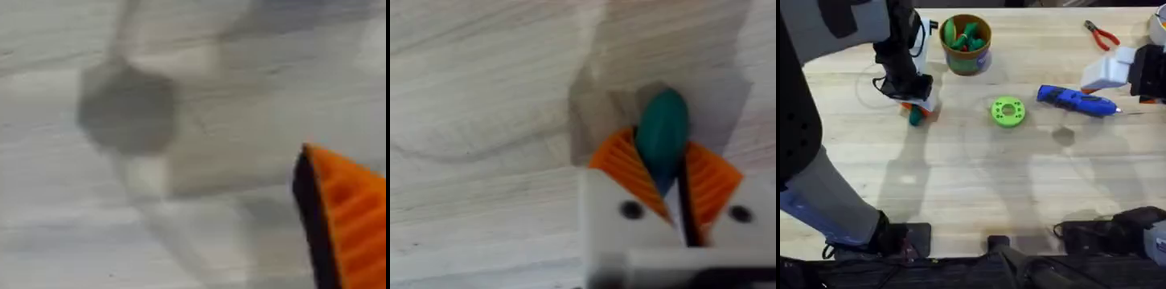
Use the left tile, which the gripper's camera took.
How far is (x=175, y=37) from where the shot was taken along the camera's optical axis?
371mm

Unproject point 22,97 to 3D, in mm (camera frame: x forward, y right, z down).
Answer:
(378, -103, -28)

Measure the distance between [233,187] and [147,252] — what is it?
0.067 meters

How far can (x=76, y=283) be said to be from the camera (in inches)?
15.82

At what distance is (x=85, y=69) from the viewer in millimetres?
374

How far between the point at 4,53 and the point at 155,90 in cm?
9.3

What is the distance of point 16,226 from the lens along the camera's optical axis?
394 millimetres

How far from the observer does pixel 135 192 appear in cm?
39.0

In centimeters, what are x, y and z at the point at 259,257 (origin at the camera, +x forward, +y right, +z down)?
(39.8, 3.9, 6.9)

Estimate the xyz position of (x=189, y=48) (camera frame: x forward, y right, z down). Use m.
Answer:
(0.372, -0.003, -0.055)

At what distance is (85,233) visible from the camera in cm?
39.5

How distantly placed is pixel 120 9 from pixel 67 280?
171 mm

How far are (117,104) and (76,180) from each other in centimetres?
5.3

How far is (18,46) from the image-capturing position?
37.1 centimetres

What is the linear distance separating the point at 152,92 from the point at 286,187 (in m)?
0.097

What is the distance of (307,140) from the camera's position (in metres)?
0.383

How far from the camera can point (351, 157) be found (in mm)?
385
